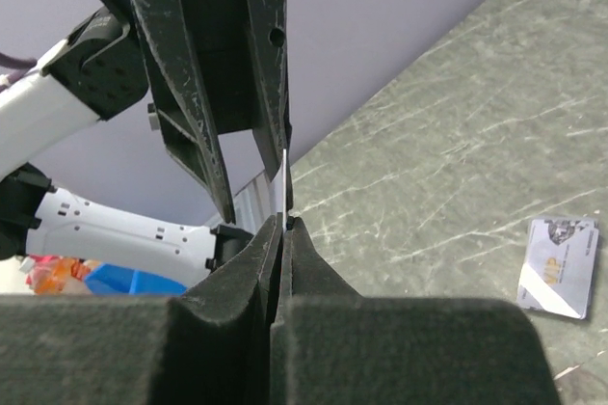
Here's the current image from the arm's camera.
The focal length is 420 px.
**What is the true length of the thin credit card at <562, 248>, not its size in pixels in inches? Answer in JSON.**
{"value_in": 3.6}

